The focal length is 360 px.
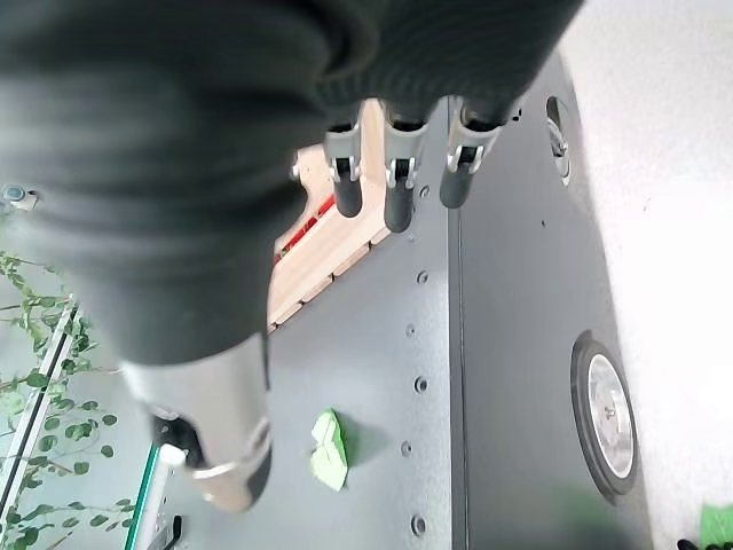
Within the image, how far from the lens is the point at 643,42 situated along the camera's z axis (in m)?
0.68

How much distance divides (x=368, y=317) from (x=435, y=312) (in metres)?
0.09

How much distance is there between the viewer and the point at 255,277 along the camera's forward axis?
0.06m

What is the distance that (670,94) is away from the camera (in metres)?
0.60

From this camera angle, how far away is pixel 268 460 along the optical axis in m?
0.09

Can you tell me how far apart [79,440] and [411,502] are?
0.96 m

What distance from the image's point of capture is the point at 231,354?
0.07 m

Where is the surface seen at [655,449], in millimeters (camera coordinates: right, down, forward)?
(403, 205, 473)

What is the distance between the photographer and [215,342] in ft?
0.21

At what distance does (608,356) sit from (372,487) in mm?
416

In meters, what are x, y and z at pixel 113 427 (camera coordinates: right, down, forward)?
(-0.605, 0.346, 0.932)

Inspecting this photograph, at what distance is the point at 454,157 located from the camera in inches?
5.53

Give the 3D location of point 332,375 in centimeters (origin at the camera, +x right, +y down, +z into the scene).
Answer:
(-1.7, 8.4, 36.8)

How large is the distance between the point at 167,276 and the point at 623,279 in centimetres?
70.1

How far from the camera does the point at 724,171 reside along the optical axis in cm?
50.8

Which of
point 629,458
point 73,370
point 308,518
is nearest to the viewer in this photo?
point 308,518

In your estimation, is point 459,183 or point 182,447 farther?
point 459,183

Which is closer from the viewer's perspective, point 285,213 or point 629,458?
point 285,213

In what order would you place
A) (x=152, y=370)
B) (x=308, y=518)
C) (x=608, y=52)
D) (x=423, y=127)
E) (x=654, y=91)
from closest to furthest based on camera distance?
(x=152, y=370)
(x=423, y=127)
(x=308, y=518)
(x=654, y=91)
(x=608, y=52)

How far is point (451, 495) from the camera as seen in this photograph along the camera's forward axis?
0.22 m

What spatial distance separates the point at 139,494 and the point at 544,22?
3.865ft

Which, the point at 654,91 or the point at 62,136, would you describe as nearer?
the point at 62,136

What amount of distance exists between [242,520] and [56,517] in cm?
68.9
